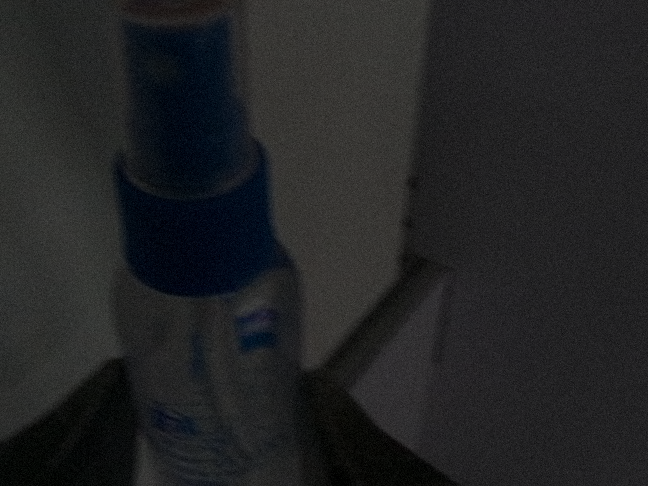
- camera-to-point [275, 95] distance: 0.268 m.
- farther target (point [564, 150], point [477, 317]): Point [477, 317].
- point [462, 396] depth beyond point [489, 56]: 0.151 m.
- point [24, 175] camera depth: 0.171 m.
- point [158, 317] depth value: 0.117 m.
